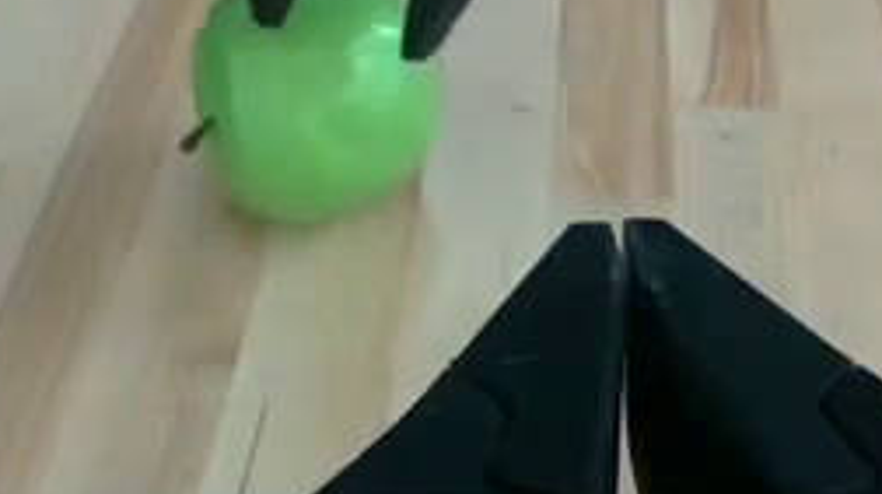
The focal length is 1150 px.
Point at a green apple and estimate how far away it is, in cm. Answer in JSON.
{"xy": [316, 110], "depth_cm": 33.8}
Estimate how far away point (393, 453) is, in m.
0.064
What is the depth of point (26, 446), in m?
0.313
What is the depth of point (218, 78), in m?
0.340
